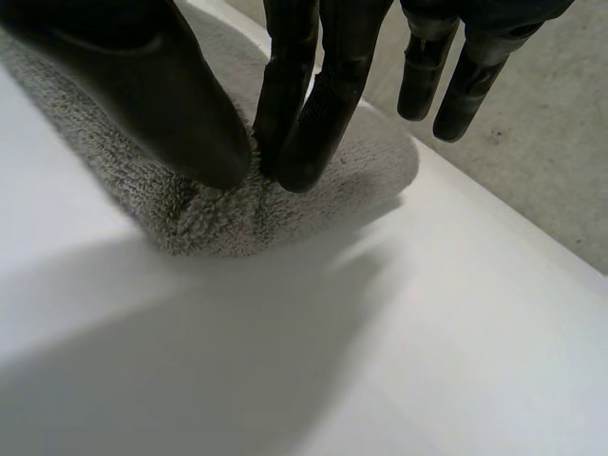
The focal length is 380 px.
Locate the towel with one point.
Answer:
(204, 214)

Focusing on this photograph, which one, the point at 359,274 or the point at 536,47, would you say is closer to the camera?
the point at 359,274

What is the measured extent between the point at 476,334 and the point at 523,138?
1.264ft

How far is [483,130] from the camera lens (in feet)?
1.915

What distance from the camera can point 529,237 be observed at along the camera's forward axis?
1.665 feet

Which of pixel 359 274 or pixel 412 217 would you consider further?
pixel 412 217

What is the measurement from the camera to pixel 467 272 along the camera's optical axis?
14.27 inches

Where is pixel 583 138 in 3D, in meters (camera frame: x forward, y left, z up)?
(0.516, -0.394, 0.121)

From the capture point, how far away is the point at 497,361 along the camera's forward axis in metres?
0.292

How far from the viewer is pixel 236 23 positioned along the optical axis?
704 mm

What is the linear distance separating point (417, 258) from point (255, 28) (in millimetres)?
610

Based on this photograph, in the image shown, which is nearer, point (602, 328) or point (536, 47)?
point (602, 328)

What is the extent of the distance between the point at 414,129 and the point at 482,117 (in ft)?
0.349

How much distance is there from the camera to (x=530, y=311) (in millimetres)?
365

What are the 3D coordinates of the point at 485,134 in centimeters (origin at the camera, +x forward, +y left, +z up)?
(58.2, -28.9, 14.2)

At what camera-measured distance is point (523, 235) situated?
50.0cm

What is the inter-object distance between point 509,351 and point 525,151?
369 millimetres

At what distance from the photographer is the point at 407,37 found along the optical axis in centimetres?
62.0
